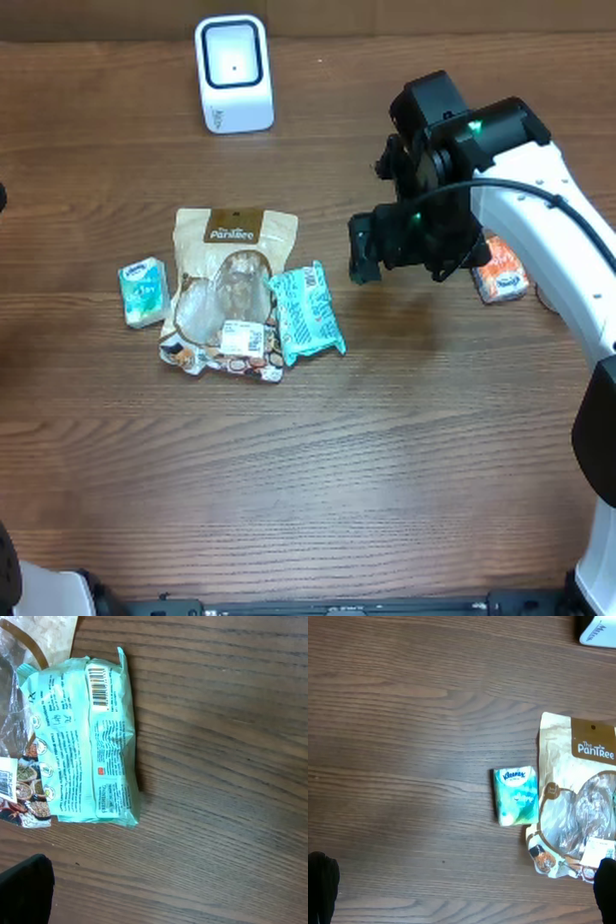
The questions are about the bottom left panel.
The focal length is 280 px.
The teal packet @ (84,744) lies roughly 14.0 centimeters from the fingertips.
